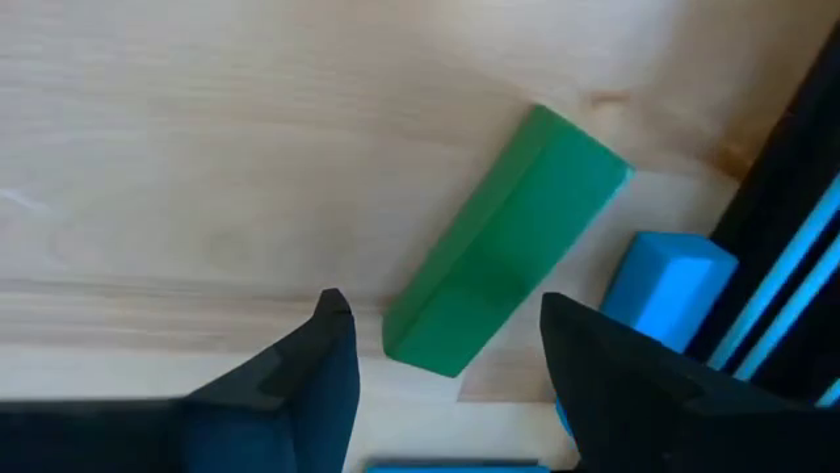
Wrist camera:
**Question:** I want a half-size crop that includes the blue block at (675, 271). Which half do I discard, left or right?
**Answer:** left

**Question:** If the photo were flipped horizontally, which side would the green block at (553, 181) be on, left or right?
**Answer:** left

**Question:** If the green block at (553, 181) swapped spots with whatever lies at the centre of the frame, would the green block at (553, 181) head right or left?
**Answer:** left

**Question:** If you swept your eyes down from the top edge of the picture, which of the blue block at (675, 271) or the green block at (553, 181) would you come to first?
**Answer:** the green block

